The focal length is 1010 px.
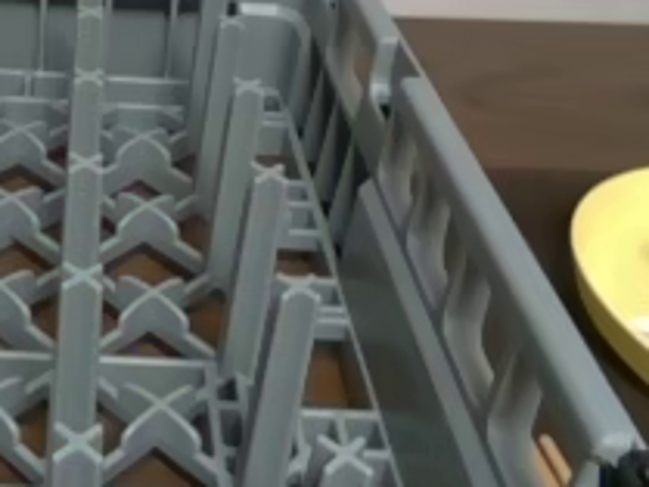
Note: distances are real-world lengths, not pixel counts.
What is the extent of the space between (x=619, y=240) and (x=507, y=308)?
7.99 inches

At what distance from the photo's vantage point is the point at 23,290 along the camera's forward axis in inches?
13.43

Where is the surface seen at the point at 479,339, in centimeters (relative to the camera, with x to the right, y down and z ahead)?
(3.7, 2.4, 27.5)

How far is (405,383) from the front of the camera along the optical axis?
0.314 m

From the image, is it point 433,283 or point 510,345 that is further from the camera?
point 433,283

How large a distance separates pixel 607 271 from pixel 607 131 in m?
0.158

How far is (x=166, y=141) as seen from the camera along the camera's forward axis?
455 mm

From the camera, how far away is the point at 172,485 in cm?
30.2

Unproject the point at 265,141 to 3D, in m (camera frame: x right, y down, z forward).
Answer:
(-0.028, -0.047, 0.466)

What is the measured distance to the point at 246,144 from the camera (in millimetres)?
343

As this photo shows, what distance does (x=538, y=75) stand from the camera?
0.608 metres

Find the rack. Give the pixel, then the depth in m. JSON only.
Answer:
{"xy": [32, 283], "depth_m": 0.344}

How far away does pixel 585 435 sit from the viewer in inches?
8.77

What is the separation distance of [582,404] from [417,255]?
10.3 cm

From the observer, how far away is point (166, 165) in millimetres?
433

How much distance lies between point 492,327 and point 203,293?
13.2cm
